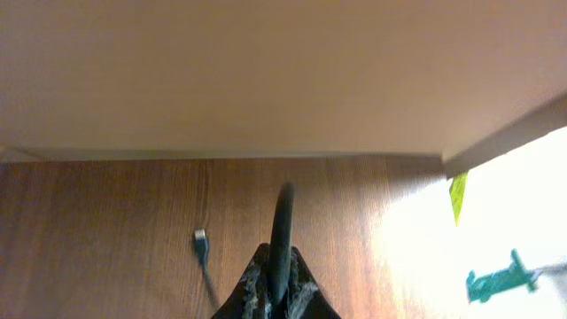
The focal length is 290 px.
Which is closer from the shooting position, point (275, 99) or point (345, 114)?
point (275, 99)

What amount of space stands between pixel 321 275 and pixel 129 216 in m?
0.320

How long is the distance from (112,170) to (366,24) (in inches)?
18.49

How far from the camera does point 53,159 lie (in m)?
0.500

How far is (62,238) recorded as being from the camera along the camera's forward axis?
461 millimetres

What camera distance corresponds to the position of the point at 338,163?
0.481 metres

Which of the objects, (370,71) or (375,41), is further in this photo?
(370,71)

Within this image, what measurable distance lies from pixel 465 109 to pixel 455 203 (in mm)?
184

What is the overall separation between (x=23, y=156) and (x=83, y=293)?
26.3cm

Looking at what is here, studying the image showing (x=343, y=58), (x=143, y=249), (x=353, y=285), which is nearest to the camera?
(x=343, y=58)

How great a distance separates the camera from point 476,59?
0.844 feet

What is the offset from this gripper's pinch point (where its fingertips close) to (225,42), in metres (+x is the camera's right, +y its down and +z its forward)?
(-0.046, -0.131, 0.145)

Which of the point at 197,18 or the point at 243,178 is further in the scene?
the point at 243,178

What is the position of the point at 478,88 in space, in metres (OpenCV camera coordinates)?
(0.207, -0.074, 0.299)

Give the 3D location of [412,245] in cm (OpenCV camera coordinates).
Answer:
(20.0, 13.2, 43.6)

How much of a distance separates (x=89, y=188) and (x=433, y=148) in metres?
0.573

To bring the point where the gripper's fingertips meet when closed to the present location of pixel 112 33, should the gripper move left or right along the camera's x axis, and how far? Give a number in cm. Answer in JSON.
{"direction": "left", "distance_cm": 13.5}

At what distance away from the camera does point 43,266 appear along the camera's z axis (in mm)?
449

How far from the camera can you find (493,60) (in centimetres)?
25.8

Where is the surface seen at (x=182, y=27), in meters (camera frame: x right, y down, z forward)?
(-0.077, -0.102, 0.223)

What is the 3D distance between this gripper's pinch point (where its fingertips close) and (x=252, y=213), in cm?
37.2

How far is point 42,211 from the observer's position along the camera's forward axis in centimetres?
47.8

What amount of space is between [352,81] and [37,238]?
1.774 ft

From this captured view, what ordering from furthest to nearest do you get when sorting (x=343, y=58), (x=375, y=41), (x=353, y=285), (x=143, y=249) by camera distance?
(x=143, y=249) → (x=353, y=285) → (x=343, y=58) → (x=375, y=41)

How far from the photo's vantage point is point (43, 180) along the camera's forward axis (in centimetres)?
49.6

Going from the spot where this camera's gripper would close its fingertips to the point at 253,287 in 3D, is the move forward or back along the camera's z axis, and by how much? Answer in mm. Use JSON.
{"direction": "back", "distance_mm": 29}

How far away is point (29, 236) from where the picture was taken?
0.466 meters
